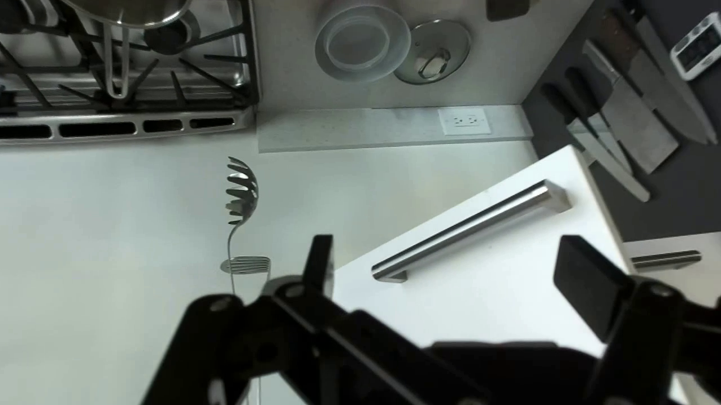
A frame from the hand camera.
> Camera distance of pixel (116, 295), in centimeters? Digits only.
75
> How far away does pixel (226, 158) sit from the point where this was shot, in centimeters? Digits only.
91
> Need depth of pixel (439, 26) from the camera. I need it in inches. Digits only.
32
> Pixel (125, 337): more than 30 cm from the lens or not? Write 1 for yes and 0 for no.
1
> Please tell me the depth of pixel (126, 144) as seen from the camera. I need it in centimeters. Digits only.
89
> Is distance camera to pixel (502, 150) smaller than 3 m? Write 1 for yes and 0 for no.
1
